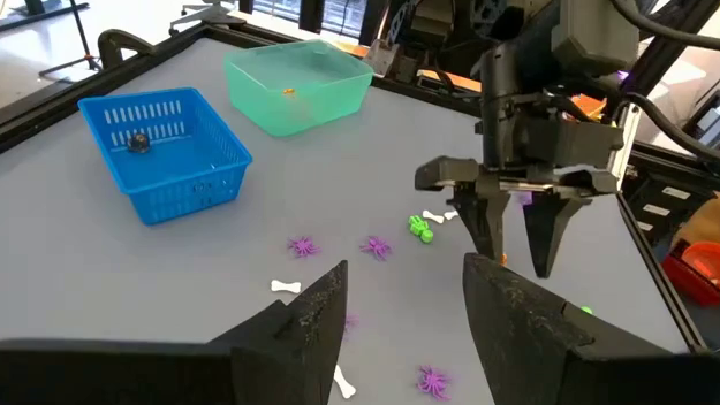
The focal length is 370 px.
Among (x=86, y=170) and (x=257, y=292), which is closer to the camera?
(x=257, y=292)

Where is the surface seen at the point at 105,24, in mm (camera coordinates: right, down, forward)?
(-1680, -1174, 2459)

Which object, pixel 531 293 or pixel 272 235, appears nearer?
pixel 531 293

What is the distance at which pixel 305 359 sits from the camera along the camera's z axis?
64mm

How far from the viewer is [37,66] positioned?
6.415 feet

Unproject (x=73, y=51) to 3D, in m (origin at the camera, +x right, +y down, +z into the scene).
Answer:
(-1.650, -0.871, 2.143)

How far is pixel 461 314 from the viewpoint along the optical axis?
342 mm

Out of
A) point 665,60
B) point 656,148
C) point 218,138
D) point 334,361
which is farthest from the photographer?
point 656,148

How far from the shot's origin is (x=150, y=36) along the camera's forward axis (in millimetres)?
2479

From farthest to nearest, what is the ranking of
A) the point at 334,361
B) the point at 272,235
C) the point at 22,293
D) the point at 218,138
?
the point at 218,138 → the point at 272,235 → the point at 22,293 → the point at 334,361

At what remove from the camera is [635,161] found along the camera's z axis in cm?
65.9

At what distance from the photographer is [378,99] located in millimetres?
626

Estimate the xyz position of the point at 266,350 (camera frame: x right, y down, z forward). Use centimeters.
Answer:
(-1.4, 2.3, 5.7)

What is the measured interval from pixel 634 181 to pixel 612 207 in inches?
8.15

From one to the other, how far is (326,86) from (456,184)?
25.7 centimetres

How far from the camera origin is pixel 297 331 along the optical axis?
0.06 meters

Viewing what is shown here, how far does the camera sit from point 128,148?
0.40 m

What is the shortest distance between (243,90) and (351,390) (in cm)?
38.1

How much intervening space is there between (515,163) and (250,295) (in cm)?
24.8

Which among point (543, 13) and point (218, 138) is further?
point (218, 138)

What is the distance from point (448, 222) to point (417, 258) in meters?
0.07

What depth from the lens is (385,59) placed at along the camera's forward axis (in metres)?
0.69
